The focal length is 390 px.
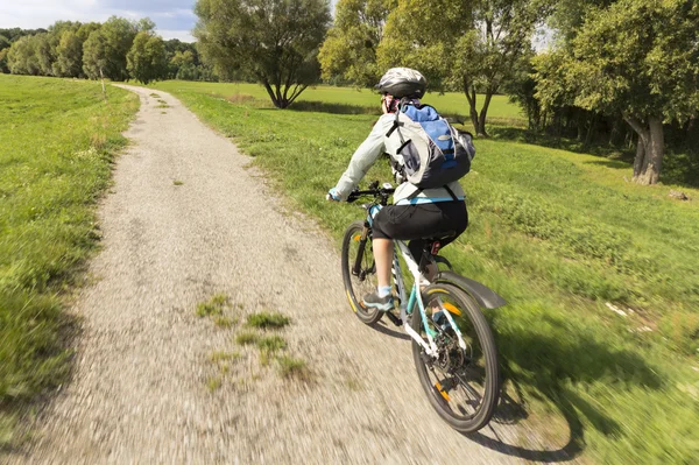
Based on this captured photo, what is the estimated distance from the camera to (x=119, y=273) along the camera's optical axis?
455 centimetres

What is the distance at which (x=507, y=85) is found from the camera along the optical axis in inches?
1378

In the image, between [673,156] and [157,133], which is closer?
[157,133]

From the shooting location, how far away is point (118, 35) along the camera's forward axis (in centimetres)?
7531

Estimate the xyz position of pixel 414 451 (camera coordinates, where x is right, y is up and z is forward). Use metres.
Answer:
(0.39, -1.33, 2.38)

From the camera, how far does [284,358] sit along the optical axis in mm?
3172

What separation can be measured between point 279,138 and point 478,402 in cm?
1327

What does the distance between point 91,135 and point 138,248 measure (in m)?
9.71

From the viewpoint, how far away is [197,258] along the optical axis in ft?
16.8

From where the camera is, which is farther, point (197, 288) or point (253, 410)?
point (197, 288)

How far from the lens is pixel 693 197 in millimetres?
17859

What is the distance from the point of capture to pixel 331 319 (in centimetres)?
384

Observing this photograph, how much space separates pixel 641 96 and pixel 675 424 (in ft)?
66.2

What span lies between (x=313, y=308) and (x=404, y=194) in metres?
1.84

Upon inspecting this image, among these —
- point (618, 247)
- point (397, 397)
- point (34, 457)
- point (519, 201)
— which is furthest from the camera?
point (519, 201)

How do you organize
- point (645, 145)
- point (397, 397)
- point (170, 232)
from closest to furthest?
point (397, 397) → point (170, 232) → point (645, 145)

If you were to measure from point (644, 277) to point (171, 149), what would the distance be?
12496 millimetres

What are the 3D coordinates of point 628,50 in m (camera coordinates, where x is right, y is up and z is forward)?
(11.59, 7.55, 16.27)

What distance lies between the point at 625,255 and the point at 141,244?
783 centimetres

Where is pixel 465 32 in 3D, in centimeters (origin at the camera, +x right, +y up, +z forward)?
(832, 1438, 2809)

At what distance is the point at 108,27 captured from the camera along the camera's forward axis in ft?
249

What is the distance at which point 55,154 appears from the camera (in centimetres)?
1004

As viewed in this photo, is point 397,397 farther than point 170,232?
No
